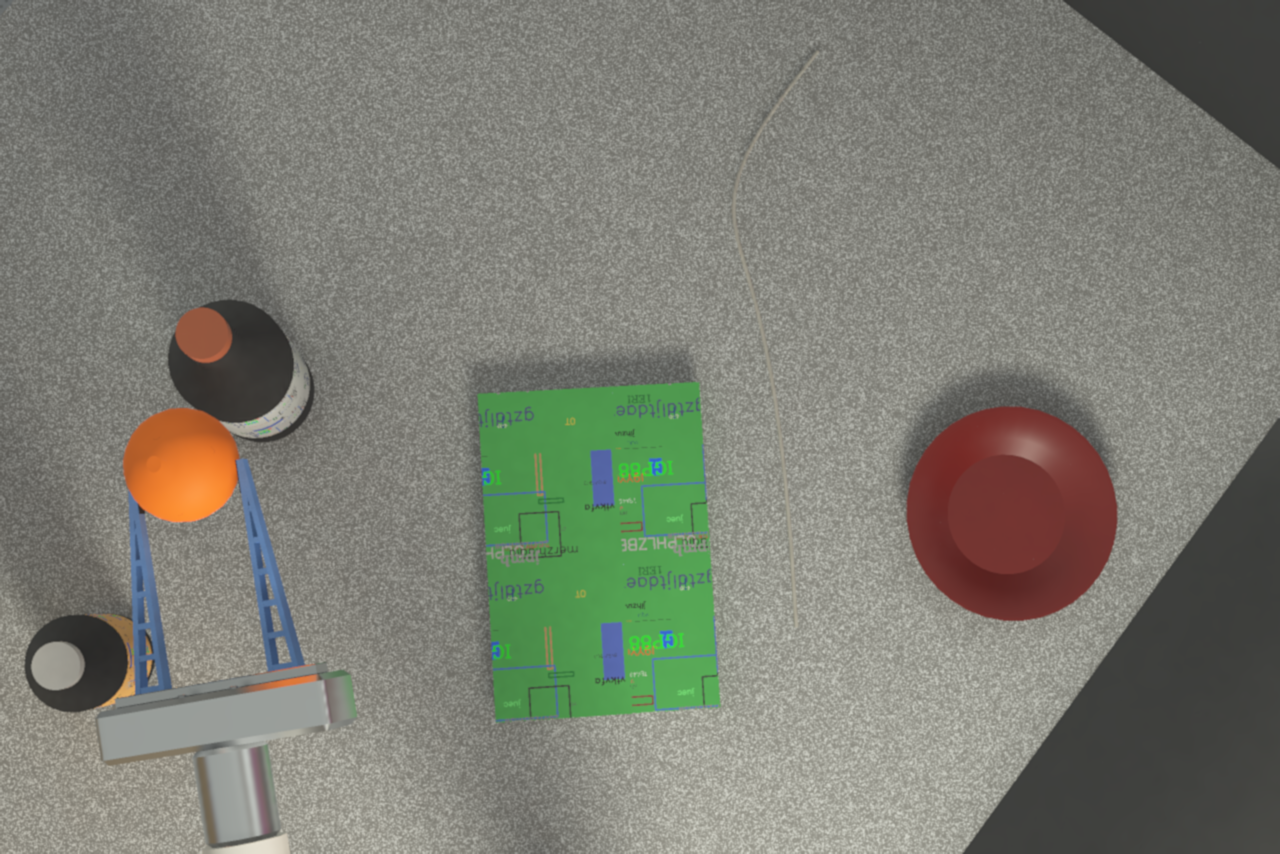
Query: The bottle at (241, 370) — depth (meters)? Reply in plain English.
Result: The distance between the lens and the bottle at (241, 370) is 1.20m.
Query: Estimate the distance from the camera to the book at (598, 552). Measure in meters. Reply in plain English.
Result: Along the camera's viewing axis, the book at (598, 552) is 1.42m out.
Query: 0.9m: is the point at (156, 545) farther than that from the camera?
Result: Yes
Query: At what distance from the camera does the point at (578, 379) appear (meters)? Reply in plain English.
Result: The point at (578, 379) lies at roughly 1.44m from the camera.
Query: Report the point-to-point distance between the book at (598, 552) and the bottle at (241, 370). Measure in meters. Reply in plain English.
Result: distance from the book at (598, 552) to the bottle at (241, 370) is roughly 0.33m
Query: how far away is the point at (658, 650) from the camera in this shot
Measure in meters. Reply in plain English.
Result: The z-distance from the camera to the point at (658, 650) is 1.41m.
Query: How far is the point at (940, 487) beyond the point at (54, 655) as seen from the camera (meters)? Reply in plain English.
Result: The camera's distance to the point at (940, 487) is greater than its distance to the point at (54, 655) by 0.22m.
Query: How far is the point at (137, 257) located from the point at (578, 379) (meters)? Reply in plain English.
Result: The real-world distance between the point at (137, 257) and the point at (578, 379) is approximately 0.34m.
